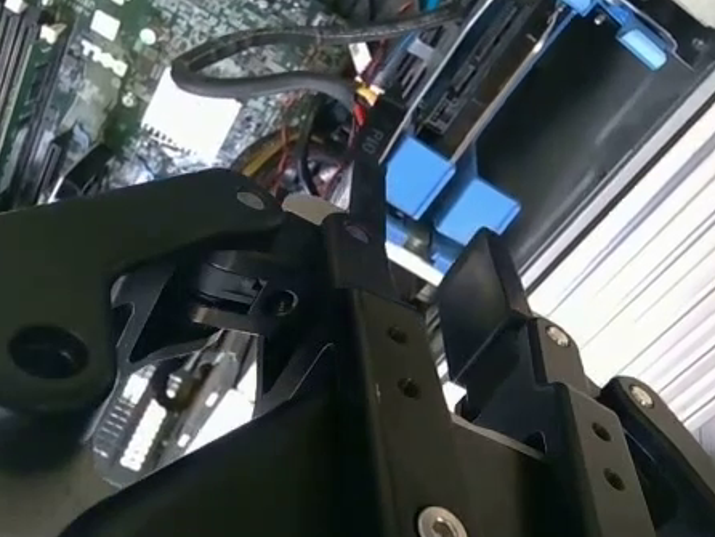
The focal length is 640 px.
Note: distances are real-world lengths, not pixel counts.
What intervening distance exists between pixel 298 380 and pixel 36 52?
312 mm

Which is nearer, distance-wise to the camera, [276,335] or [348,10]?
[276,335]

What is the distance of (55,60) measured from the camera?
0.357 metres

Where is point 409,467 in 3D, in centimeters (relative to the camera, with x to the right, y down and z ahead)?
(0.6, 2.2, 7.1)

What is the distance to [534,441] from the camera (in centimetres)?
10.1

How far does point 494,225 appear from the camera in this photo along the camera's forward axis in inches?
9.31

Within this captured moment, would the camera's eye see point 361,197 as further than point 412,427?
Yes

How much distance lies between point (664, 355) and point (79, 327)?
46.3cm

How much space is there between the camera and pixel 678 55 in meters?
0.197

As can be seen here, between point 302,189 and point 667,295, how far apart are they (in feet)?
0.885

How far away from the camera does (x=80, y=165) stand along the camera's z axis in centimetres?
34.5

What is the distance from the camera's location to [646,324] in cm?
44.1

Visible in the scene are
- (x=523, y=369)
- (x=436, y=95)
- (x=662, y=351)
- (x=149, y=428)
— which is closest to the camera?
(x=523, y=369)

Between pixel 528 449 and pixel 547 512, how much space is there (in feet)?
0.036

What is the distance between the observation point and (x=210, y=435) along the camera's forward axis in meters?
0.309

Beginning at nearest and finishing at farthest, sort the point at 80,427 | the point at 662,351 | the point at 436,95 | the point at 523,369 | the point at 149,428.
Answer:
the point at 80,427 < the point at 523,369 < the point at 436,95 < the point at 149,428 < the point at 662,351

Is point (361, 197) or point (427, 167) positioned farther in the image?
point (427, 167)

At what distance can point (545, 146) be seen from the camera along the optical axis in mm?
278

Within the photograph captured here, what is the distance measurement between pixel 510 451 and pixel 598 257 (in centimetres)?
36.0

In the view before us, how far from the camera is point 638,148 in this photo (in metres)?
0.205

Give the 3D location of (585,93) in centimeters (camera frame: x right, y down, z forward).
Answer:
(10.0, -7.6, 26.9)

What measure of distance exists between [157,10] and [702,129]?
0.318 metres

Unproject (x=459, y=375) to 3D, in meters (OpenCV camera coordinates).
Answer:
(0.022, 0.023, 0.136)
